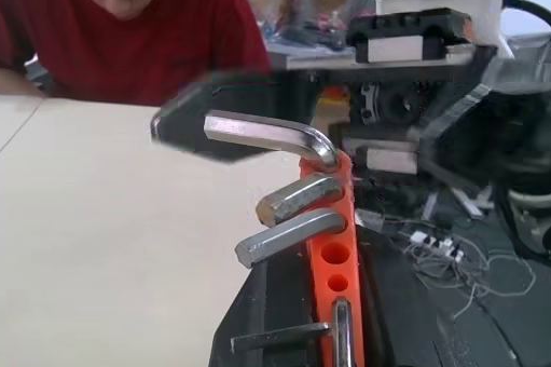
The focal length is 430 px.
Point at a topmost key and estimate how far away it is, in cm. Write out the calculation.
Location: (265, 134)
Opposite edges: (205, 118), (339, 153)
Apparent size = √((339 − 205)² + (153 − 118)²) = 138 px
Physical size ≈ 2.8 cm
Distance from the camera = focal length × physical size ÷ apparent size = 430 × 2.8 ÷ 138 = 8.7 cm
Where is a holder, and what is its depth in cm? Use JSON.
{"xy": [332, 267], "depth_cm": 7.0}
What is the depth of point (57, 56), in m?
0.80
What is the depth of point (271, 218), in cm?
7.0
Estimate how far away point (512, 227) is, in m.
0.31
